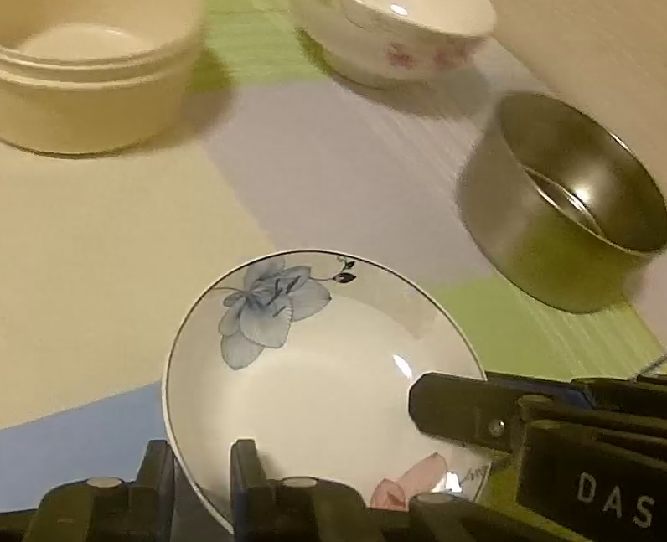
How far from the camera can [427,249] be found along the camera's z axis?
28.7 centimetres

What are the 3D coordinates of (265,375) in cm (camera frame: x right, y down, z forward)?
(-2.2, 3.4, 20.3)

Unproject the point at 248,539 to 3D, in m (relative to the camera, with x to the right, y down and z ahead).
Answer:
(-0.013, 0.045, 0.099)

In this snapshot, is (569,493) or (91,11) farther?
(91,11)

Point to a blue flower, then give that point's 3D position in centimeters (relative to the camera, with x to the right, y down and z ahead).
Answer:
(265, 306), at (-2.3, 1.2, 20.7)

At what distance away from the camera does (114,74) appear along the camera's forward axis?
0.224m

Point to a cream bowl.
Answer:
[74, 47]

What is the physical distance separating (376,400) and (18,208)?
0.155 metres

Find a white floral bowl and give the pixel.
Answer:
(390,2)

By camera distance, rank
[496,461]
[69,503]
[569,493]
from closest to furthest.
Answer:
[69,503]
[569,493]
[496,461]

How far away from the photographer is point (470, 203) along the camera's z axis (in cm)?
30.1

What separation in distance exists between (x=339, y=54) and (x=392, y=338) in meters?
0.179

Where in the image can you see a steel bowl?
(564, 198)

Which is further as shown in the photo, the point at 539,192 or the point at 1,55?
the point at 539,192

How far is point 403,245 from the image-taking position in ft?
0.926

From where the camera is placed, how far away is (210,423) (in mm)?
185

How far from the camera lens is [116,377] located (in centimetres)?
19.7

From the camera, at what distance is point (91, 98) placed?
0.740ft

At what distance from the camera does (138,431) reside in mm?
188

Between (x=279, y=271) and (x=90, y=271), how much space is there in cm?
7.1

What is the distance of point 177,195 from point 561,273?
17.3cm
